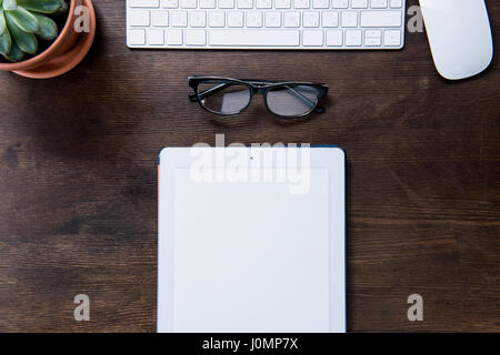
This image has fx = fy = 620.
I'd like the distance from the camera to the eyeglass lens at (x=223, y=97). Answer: 63.0cm from the camera.
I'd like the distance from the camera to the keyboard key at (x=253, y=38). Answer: 62.1cm from the camera.
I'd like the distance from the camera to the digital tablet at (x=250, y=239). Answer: 62.6cm from the camera.
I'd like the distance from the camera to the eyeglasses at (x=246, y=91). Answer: 62.9cm from the camera.
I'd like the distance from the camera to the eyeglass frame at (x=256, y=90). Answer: 62.3cm from the camera.
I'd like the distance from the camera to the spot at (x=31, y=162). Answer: 63.0cm from the camera.
